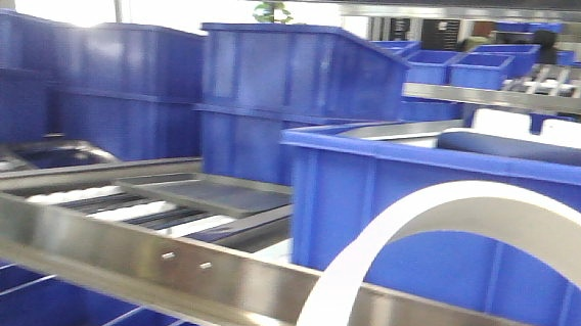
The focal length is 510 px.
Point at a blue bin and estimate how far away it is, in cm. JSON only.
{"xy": [308, 71], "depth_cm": 96.2}
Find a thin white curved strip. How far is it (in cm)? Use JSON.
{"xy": [507, 214], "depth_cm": 18.8}
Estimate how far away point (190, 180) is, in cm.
108.5
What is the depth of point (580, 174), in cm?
43.8
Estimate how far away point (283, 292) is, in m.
0.576
